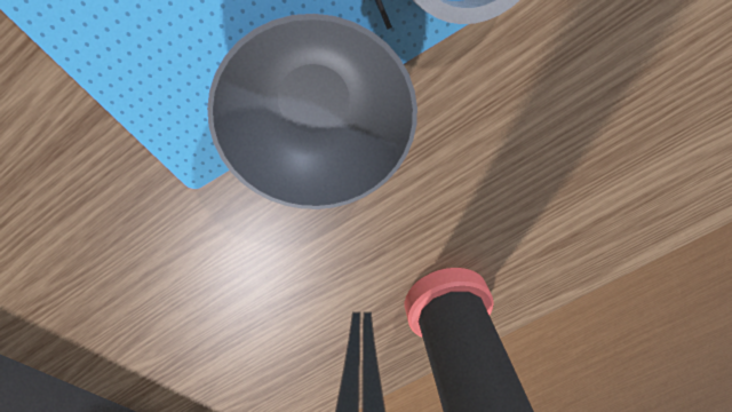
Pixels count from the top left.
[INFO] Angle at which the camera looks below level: 54 deg
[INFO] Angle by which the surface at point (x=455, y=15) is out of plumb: 90 deg
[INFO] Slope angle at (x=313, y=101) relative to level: 0 deg
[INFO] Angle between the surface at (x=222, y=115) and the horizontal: 70 deg
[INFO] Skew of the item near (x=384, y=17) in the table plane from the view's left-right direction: 64 deg
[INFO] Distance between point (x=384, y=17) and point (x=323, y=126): 0.09 m
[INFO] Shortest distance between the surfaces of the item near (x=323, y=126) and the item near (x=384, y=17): 0.02 m
